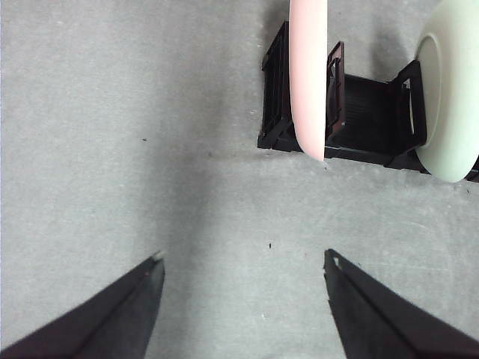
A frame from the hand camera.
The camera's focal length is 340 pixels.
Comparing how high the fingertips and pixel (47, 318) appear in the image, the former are higher.
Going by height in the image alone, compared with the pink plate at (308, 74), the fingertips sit lower.
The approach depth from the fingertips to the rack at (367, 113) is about 34.5 cm.
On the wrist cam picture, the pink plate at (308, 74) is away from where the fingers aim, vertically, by 5.6 cm up.
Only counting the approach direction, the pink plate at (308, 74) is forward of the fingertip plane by 16.3 cm.
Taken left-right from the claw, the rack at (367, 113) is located 15.9 cm to the right.
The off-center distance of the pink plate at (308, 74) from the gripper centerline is 4.7 cm to the right.
